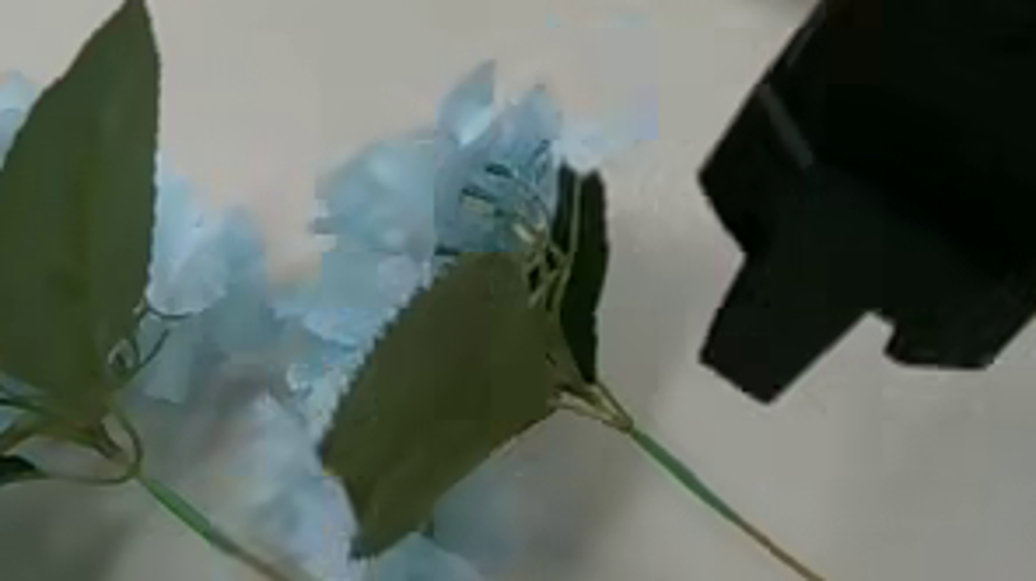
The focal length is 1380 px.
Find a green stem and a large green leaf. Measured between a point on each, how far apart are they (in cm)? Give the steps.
Green stem: at (166, 498), depth ≈ 38.0 cm
Large green leaf: at (474, 358), depth ≈ 35.8 cm
Difference across the image ≈ 9.4 cm
Depth difference = 38.0 - 35.8 = 2.2 cm
Total distance = √(difference across the image² + depth difference²) = √(9.4² + 2.2²) = 9.7 cm
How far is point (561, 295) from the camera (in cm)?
38.5
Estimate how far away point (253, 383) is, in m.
0.45
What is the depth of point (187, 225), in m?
0.43
